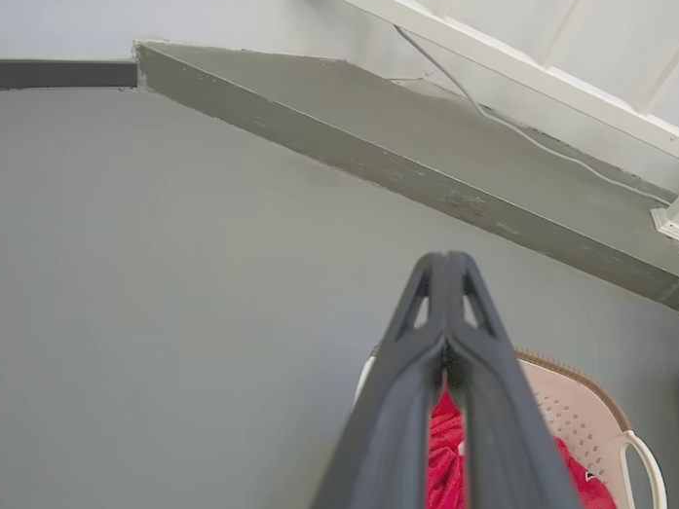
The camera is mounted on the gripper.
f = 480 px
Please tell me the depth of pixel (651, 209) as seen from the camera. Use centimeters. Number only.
88.7
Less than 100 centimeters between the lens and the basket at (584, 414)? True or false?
True.
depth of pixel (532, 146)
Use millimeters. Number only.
936
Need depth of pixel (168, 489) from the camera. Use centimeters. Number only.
46.3
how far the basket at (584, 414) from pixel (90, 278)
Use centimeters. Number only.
57.2
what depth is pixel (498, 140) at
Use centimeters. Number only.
91.4
